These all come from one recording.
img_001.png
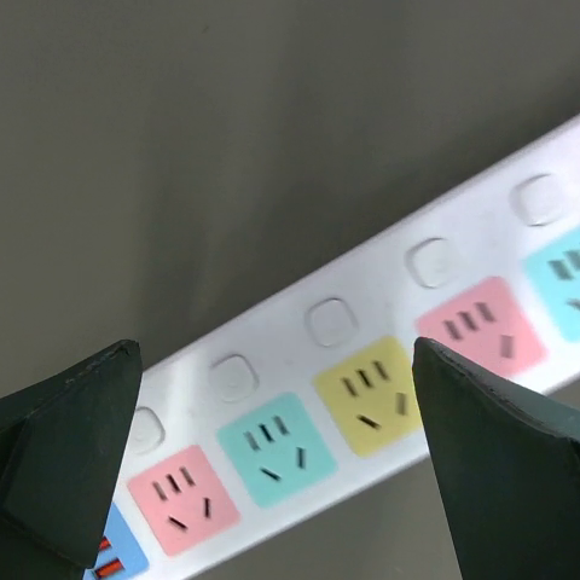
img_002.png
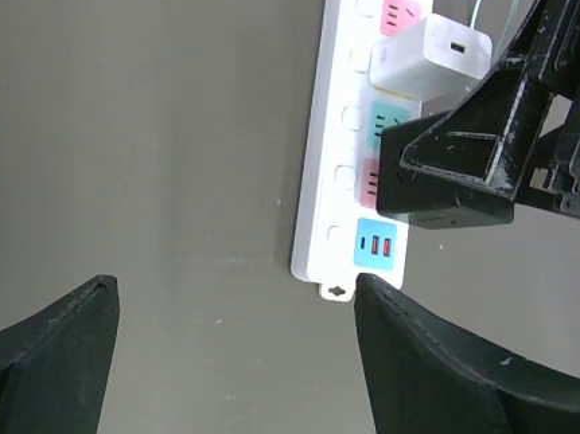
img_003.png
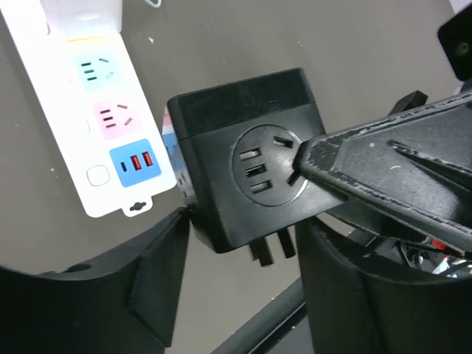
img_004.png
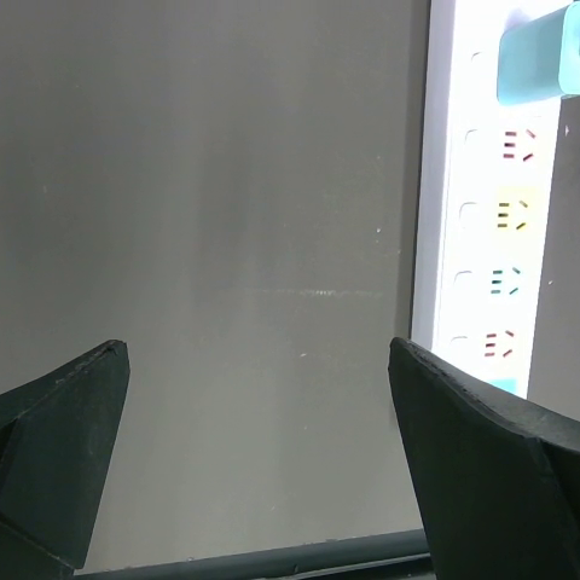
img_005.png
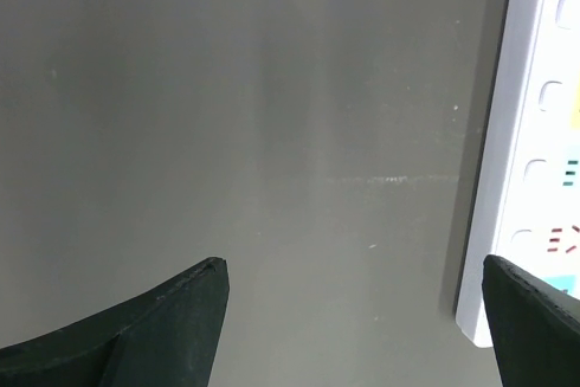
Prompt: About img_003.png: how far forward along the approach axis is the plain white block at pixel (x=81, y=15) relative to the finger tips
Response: Approximately 14.1 cm

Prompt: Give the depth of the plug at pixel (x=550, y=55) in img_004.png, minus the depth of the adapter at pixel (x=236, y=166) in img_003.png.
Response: 12.8 cm

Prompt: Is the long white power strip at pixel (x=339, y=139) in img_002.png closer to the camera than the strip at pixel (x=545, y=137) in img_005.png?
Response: No

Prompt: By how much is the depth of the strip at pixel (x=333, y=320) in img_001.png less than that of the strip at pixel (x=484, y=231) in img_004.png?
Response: 12.0 cm

